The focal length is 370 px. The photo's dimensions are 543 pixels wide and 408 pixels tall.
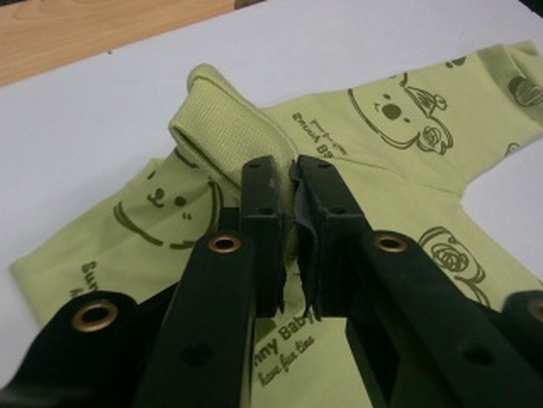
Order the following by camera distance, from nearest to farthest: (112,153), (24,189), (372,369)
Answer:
(372,369) < (24,189) < (112,153)

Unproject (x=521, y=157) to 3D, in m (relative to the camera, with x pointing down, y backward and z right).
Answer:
(-0.035, -0.281, 0.188)

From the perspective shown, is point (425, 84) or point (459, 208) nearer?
point (459, 208)

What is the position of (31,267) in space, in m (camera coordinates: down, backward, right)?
(0.030, -0.166, -0.112)

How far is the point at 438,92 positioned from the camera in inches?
11.53

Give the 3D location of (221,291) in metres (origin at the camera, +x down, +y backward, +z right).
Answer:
(0.016, -0.065, -0.009)

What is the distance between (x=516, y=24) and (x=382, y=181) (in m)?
0.274

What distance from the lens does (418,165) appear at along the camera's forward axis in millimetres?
251

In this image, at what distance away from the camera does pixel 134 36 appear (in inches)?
11.32

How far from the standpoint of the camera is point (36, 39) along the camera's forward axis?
0.266m

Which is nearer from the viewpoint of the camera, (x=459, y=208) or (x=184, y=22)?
(x=459, y=208)

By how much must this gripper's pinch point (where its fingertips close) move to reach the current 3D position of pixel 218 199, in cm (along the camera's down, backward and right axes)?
(-0.4, -8.7, -3.5)

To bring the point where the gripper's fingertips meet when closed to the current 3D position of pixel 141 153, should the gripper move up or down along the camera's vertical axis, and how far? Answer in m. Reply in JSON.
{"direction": "up", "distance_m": 0.032}

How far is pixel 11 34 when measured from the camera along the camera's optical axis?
0.263m

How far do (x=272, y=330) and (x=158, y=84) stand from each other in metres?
0.173

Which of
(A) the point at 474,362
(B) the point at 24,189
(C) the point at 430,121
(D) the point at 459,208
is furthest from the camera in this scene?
(C) the point at 430,121

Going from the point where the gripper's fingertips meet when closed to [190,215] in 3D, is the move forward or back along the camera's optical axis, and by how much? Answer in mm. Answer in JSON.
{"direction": "forward", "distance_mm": 80}

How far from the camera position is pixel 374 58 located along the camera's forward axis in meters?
0.301

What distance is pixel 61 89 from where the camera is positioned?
0.742 feet

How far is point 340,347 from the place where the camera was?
0.185 metres

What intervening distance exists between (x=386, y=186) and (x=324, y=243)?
0.532ft

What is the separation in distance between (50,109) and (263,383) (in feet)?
0.647

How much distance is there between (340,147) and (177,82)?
0.386 feet

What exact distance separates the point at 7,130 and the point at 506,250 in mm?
308

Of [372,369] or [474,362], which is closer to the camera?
[474,362]

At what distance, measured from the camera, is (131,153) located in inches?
8.44

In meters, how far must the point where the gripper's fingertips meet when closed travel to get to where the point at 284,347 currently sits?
0.095
